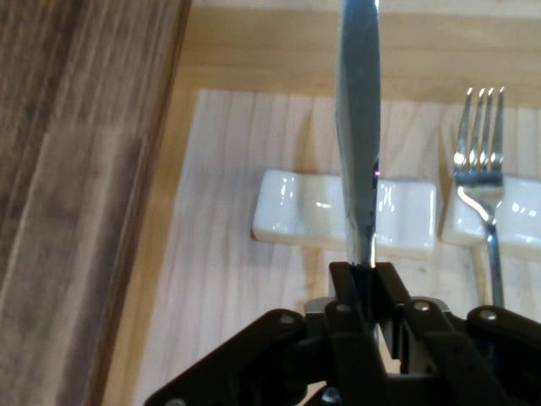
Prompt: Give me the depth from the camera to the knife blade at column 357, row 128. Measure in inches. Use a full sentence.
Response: The distance from the camera to the knife blade at column 357, row 128 is 6.4in.

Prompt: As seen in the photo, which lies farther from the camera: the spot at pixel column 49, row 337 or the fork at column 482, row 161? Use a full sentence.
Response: Of the spot at pixel column 49, row 337 and the fork at column 482, row 161, the more distant from the viewpoint is the fork at column 482, row 161.

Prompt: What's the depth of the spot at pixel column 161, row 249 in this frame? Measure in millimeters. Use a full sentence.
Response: Measured from the camera, the spot at pixel column 161, row 249 is 335mm away.

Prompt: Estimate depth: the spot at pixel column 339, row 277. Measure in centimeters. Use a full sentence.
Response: From the lens, the spot at pixel column 339, row 277 is about 16.3cm away.

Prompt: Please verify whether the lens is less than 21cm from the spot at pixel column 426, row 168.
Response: no

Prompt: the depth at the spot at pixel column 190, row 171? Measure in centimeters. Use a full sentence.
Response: The spot at pixel column 190, row 171 appears at a camera distance of 35.2cm.

